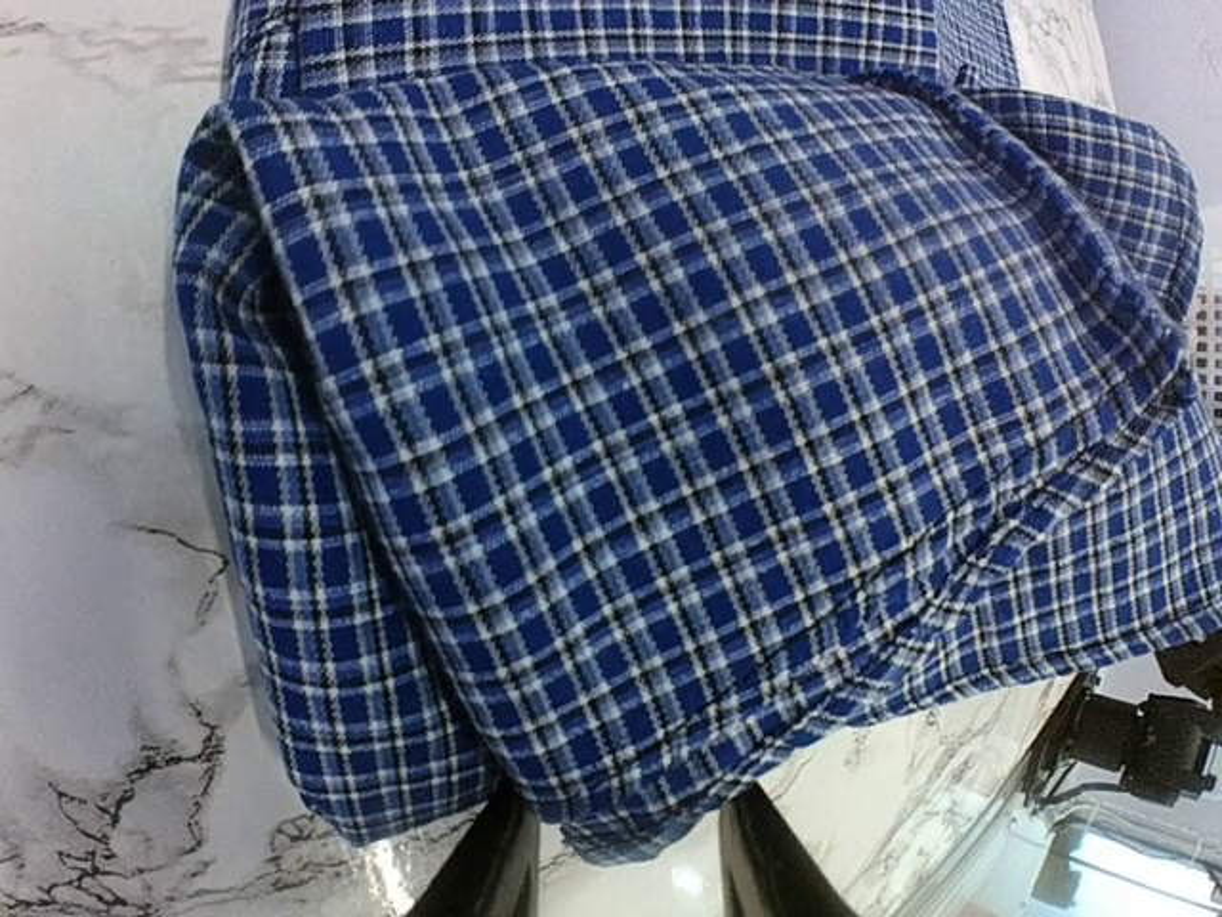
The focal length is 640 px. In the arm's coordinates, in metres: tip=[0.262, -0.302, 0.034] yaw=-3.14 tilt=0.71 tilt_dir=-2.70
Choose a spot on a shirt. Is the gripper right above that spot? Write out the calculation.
Shirt: pixel (671, 383)
Spot straight below the gripper: (541, 738)
Offset right in the picture ≈ -0.004 m
Offset up in the picture ≈ 0.065 m
Picture right, in the arm's axes = (cos(yaw), sin(yaw)) = (cos(-3.14), sin(-3.14)) = (-1.000, -0.002)
Picture up, in the arm's axes = (-sin(yaw), cos(yaw)) = (0.002, -1.000)
Move = offset right × picture right + offset up × picture up = -0.004 × (-1.000, -0.002) + 0.065 × (0.002, -1.000) = (0.004, -0.065) m
New position = tip + move = (0.262, -0.302) + (0.004, -0.065) = (0.266, -0.367) m
Distance to move = √(0.004² + (-0.065)²) = 0.065 m
Lined up (within 0.02 m)? 0.065 ≥ 0.02, so no
